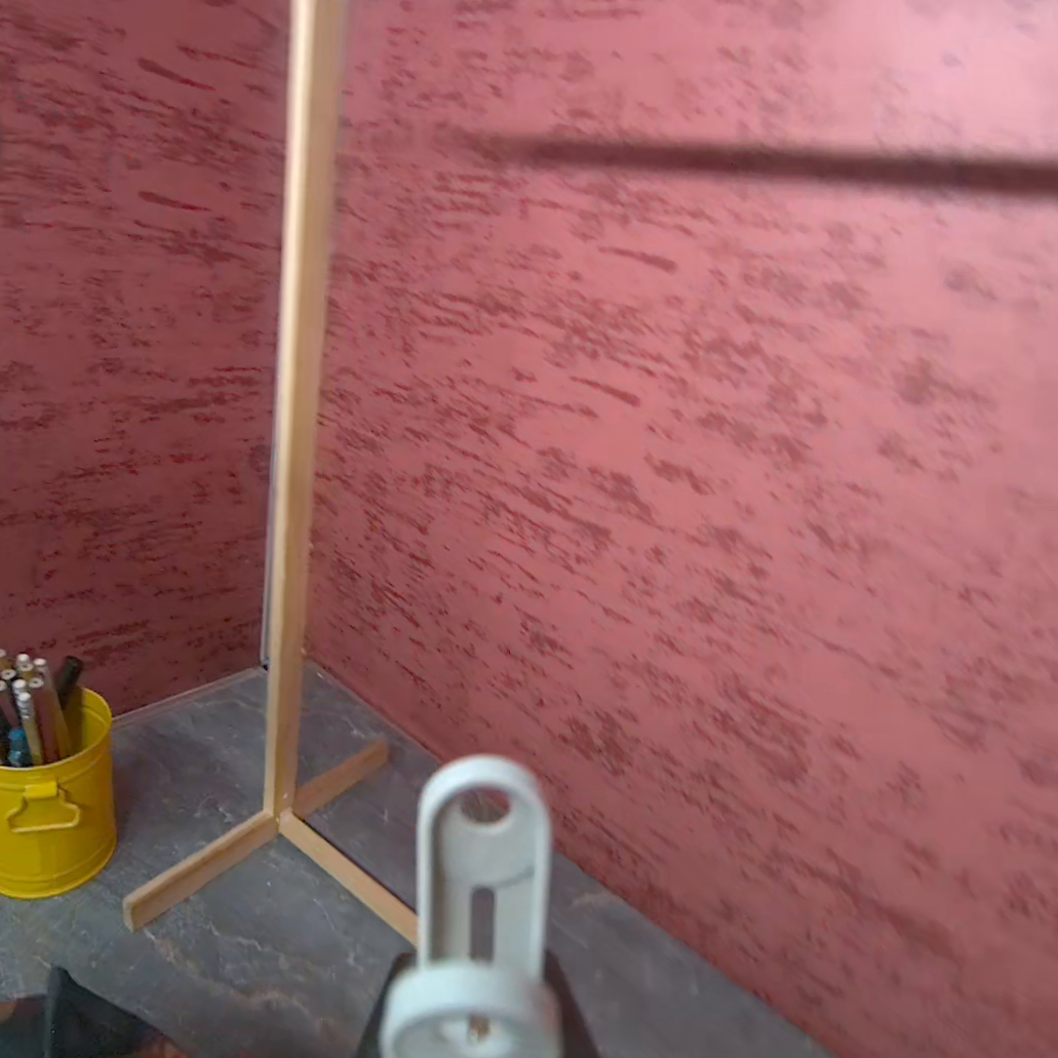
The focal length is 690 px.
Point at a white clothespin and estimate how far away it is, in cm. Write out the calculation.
Location: (460, 1054)
Edges: (389, 992), (550, 992)
Size in pixels = 550 − 389 = 161 px
Actual size ≈ 1.4 cm
Depth = focal length × actual size / size in pixels = 690 × 1.4 / 161 = 6.0 cm
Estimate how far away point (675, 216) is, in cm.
46.7
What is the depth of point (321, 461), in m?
0.78
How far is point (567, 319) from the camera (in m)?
0.54
